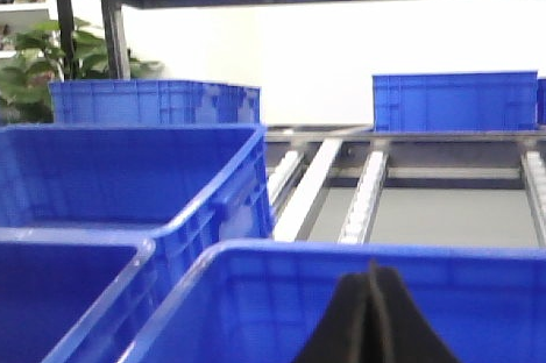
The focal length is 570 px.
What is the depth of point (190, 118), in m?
1.605
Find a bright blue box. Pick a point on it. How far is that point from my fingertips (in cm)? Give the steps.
Where the fingertips would meet: pixel (371, 314), depth ≈ 11.7 cm
Bright blue box: pixel (455, 100), depth ≈ 150.2 cm
Forward = object depth - fingertip depth = 150.2 - 11.7 = 138.5 cm
Right of the fingertips ≈ 25.5 cm
Down from the fingertips ≈ -17.9 cm
Total distance = √(forward² + right² + down²) = √(138.5² + 25.5² + (-17.9)²) = 142.0 cm
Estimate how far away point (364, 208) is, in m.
0.939
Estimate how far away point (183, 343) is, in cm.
44.3
